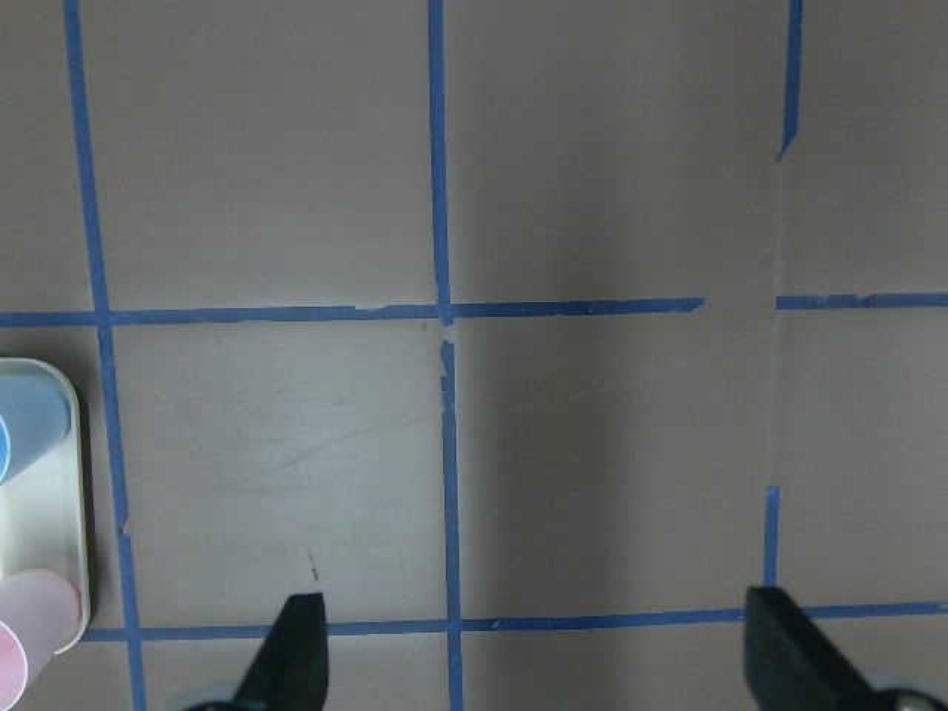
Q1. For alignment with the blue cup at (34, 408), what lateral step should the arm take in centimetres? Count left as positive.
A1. 30.4

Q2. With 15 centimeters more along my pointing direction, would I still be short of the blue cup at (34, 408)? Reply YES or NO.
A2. YES

